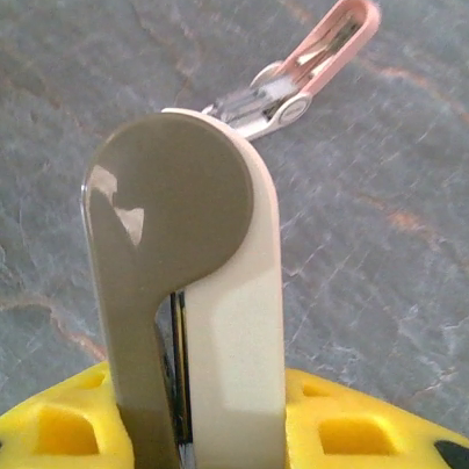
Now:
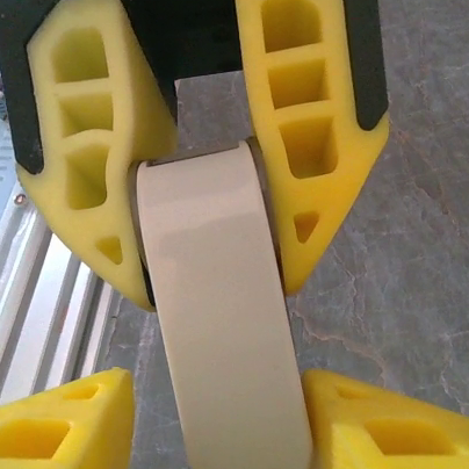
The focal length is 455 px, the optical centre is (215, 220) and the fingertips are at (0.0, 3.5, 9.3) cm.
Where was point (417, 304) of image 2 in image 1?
[61, 217]
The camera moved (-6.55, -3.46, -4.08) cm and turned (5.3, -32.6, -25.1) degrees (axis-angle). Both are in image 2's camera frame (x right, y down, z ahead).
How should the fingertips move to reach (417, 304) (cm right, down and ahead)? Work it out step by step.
Same point in image 1: (61, 217)
Lens distortion: small
Corrected for the turn = (61, 217) rotated by (-5.3, 32.6, 25.1) degrees = (326, 251)
Parallax in x = 326 - 417 = -91 px
Pixels from centre = 326 - 215 = 111 px
Depth = (focal length * move right - pixels from centre * move ahead) / parallax = (455 * (-6.55) - 111 * (-4.08)) / (-91) = (-2980.25 - (-452.88)) / (-91) = -2527.37 / (-91) = 27.8 cm
Right of the camera = (x - centre x) * depth / focal length = (417 - 215) * 27.8 / 455 = 12.3 cm
Down from the camera = (y - centre y) * depth / focal length = (304 - 220) * 27.8 / 455 = 5.1 cm
Offset = (right, down, depth) - fingertips = (12.3, 5.1, 27.8) - (0.0, 3.5, 9.3) = (12.3, 1.6, 18.5) cm
Between the fingers? no
